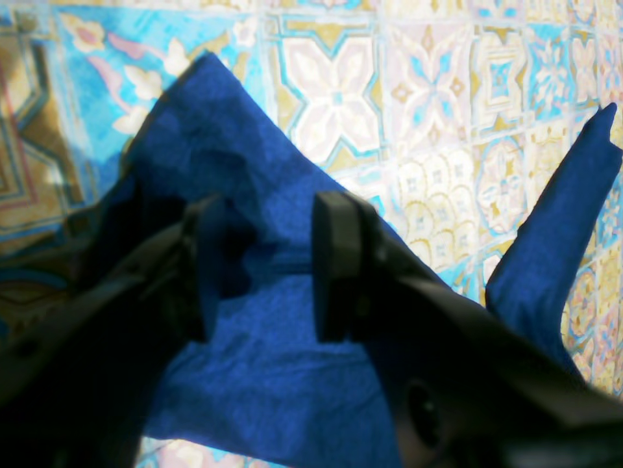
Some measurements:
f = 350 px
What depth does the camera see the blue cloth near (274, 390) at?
17.6 centimeters
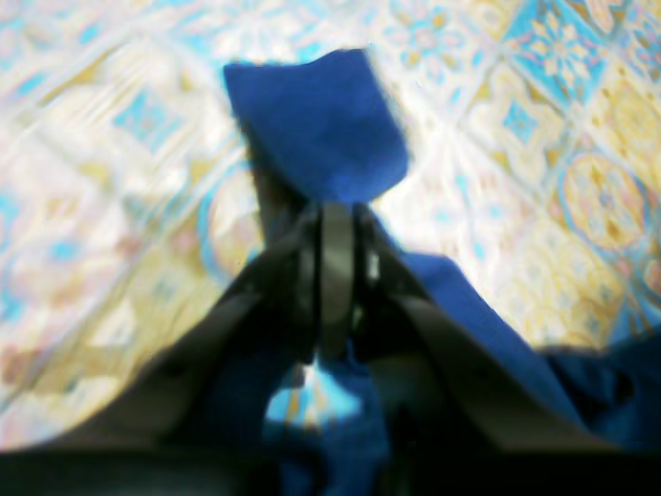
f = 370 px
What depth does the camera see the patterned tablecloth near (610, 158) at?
29.9 centimeters
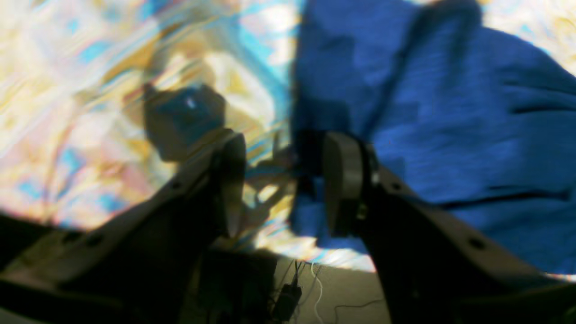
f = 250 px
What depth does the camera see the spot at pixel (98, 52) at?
12.8 centimeters
